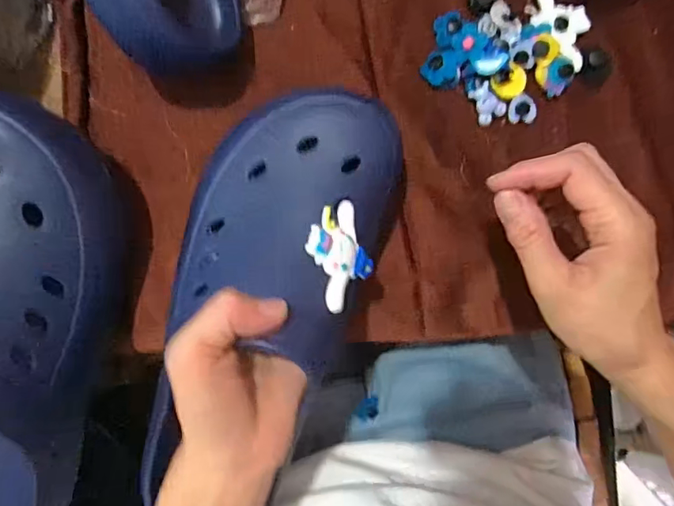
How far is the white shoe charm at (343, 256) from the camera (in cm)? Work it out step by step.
Edge pixels: (313, 224), (342, 311)
True size ≈ 4.9 cm
Size in pixels = sqrt((342 - 313)^2 + (311 - 224)^2) = 92 px
Focal length ≈ 520 px
Distance from the camera = focal length * true size / size in pixels = 520 * 4.9 / 92 = 27.7 cm
